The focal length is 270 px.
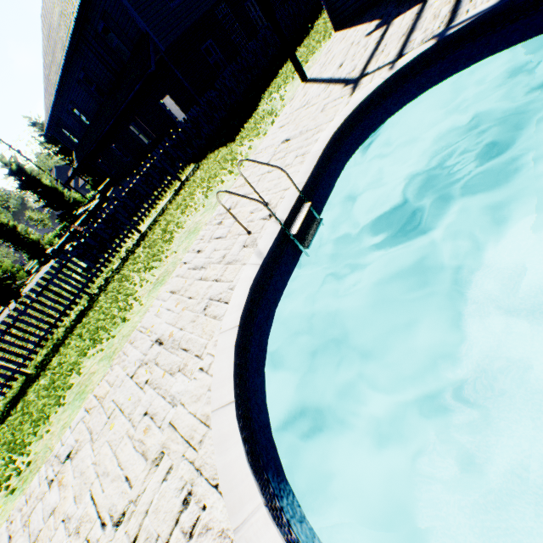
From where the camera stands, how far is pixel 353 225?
574 cm

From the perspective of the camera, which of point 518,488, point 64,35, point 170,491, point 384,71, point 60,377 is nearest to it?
point 170,491

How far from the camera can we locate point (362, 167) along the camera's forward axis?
5.69 meters

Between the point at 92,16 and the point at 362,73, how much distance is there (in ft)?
50.4

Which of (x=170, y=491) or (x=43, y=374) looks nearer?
(x=170, y=491)

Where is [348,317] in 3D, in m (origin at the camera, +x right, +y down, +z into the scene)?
(1.57, 0.94, 5.54)

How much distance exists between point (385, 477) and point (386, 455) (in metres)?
0.26

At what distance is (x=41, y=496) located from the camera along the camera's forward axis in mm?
3922

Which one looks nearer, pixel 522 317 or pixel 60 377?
pixel 522 317

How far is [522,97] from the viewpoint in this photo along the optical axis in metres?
4.92

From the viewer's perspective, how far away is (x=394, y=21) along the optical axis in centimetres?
650

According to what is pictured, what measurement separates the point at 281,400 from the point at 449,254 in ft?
13.2

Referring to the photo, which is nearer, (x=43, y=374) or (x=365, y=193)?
(x=365, y=193)

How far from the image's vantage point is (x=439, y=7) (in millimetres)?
5426

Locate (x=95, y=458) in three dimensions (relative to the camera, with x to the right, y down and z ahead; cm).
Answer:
(-238, 253, 367)

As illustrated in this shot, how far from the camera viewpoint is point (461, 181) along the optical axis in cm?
580

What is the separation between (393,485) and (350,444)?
0.73 metres

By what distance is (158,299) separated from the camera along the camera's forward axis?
5434mm

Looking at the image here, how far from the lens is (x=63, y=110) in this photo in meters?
21.6

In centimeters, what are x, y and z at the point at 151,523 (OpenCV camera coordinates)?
(-114, 239, 257)

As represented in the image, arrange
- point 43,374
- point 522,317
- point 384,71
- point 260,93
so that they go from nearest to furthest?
point 522,317
point 384,71
point 43,374
point 260,93

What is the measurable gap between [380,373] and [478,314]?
1767 mm

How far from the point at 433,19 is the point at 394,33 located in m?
0.99
